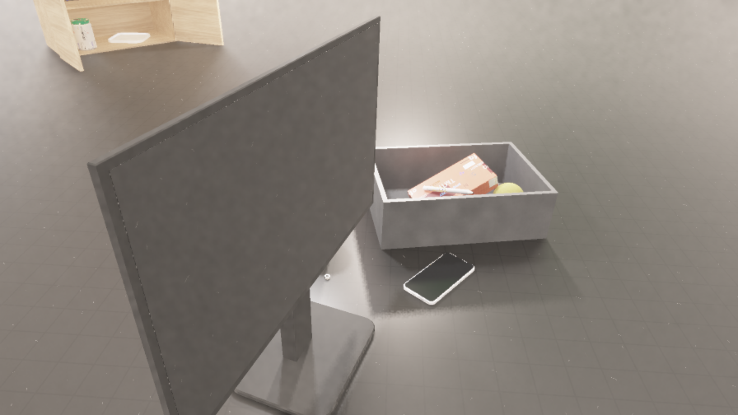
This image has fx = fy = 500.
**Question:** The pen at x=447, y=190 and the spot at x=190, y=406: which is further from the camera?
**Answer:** The pen at x=447, y=190

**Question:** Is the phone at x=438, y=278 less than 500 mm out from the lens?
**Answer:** No

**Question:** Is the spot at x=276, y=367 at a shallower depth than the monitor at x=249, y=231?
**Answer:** No

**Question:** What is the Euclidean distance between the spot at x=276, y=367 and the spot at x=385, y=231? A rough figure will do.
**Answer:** About 379 mm

